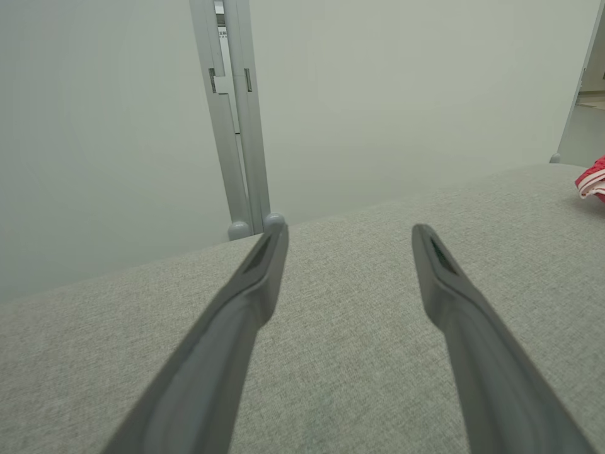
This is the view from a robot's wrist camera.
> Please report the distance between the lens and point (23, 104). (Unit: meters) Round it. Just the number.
0.41
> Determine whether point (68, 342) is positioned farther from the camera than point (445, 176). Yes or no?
No.
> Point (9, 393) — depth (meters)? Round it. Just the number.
0.16
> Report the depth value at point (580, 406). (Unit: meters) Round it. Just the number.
0.13
